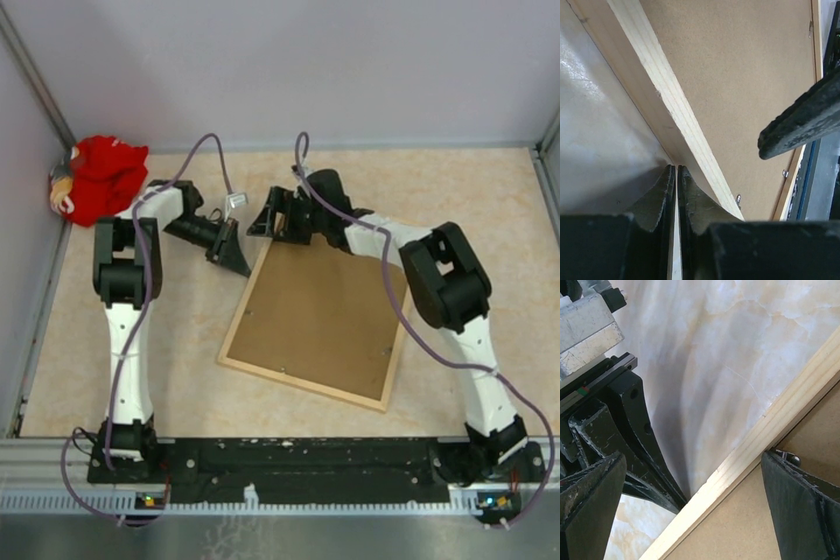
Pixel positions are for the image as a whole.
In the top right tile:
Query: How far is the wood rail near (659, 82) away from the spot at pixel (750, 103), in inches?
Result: About 5.2 in.
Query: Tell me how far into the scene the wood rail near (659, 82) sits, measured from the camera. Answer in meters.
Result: Looks like 0.109 m.
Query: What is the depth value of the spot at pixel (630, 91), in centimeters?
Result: Close to 11.6 cm.
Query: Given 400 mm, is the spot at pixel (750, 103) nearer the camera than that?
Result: Yes.
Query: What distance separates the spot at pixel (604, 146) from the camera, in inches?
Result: 4.4 in or so.
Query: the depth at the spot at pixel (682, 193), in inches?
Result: Looks like 4.0 in.
